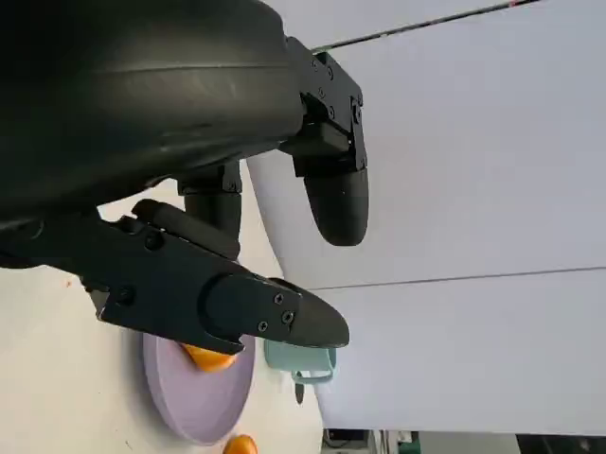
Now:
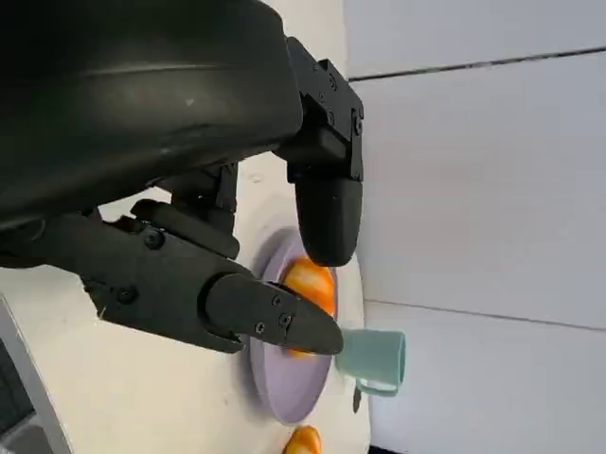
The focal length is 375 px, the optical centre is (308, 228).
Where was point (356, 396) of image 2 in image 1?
[298, 388]
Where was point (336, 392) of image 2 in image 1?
[271, 391]
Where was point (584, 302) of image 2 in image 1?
[485, 253]
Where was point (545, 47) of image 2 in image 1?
[408, 18]
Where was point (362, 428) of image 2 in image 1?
[310, 417]
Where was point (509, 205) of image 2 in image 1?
[405, 175]
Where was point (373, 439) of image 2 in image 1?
[326, 423]
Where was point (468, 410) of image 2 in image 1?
[406, 375]
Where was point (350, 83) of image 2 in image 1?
hidden
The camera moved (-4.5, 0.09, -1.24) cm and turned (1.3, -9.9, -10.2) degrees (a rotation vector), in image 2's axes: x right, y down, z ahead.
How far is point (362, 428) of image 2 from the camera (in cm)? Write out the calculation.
In image 1: (310, 417)
Lens distortion: small
Corrected for the turn = (310, 417) rotated by (-1.3, 9.9, 10.2) degrees = (340, 432)
Parallax in x = 340 - 362 = -22 px
Pixels from centre = 340 - 308 = 32 px
Depth = (focal length × move right - pixels from centre × move ahead) / parallax = (375 × (-4.5) - 32 × (-1.24)) / (-22) = (-1687.5 - (-39.68)) / (-22) = -1647.82 / (-22) = 74.9 cm
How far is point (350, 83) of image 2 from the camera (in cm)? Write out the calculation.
In image 1: hidden, so can't triangulate
Estimated depth ≈ 60.3 cm
